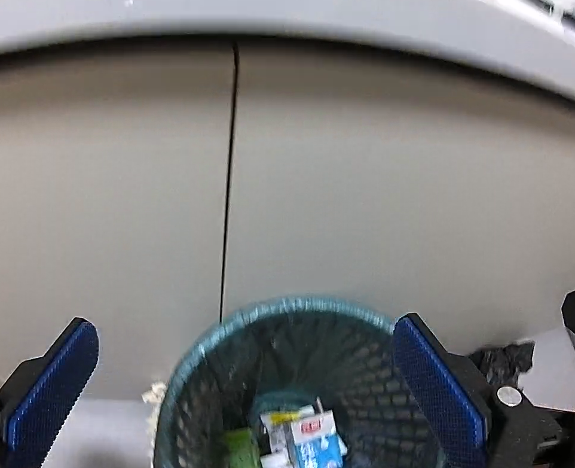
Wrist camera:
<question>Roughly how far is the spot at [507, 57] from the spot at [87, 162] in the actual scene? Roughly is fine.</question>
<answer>26 cm</answer>
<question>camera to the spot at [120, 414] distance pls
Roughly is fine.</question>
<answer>63 cm</answer>
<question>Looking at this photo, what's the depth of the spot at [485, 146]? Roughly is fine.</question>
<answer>24 cm</answer>
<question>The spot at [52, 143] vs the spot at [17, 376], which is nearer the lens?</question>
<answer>the spot at [17, 376]</answer>
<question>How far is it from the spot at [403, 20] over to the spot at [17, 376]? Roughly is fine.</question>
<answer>20 cm</answer>
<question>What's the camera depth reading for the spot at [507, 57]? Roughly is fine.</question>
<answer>17 cm</answer>
